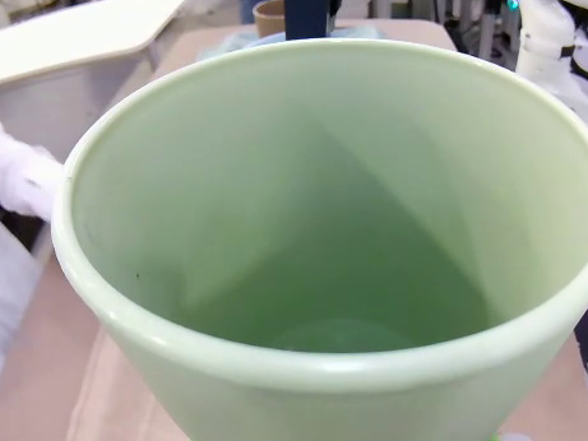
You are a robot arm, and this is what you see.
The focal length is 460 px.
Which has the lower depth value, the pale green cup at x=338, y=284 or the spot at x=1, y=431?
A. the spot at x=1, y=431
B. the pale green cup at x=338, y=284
B. the pale green cup at x=338, y=284
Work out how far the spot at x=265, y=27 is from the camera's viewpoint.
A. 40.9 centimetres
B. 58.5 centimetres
B. 58.5 centimetres
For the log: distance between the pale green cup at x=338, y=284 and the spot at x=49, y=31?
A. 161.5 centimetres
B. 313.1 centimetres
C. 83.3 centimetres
A. 161.5 centimetres
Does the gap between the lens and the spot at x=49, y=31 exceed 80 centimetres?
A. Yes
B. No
A. Yes
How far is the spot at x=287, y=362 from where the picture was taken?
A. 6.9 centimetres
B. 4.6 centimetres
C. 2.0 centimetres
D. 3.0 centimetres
B. 4.6 centimetres
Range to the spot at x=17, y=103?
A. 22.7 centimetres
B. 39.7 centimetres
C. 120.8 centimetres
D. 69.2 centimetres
C. 120.8 centimetres
